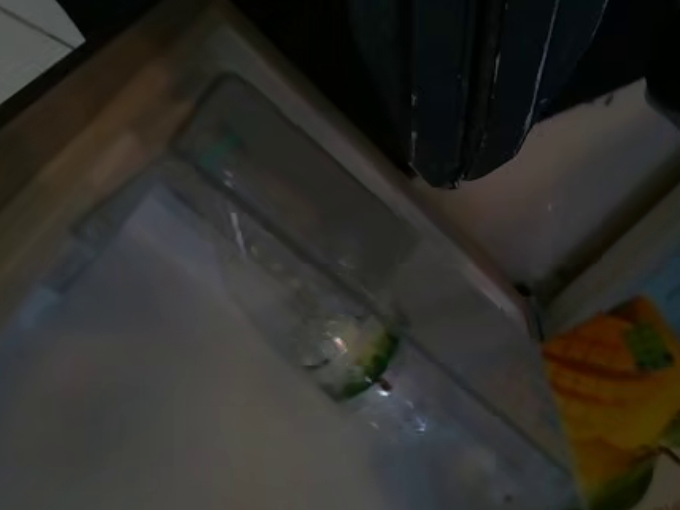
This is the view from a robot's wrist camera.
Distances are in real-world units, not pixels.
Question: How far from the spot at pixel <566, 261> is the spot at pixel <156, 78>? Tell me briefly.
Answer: Looks like 542 mm.

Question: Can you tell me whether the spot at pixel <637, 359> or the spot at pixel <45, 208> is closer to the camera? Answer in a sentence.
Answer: The spot at pixel <45, 208> is in front.

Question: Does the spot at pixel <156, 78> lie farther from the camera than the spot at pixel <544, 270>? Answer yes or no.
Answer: No.

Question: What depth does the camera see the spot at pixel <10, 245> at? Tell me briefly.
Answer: Roughly 255 mm from the viewpoint.

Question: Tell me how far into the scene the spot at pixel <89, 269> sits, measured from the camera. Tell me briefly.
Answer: About 292 mm from the camera.

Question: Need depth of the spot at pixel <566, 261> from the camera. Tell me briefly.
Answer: Close to 735 mm.

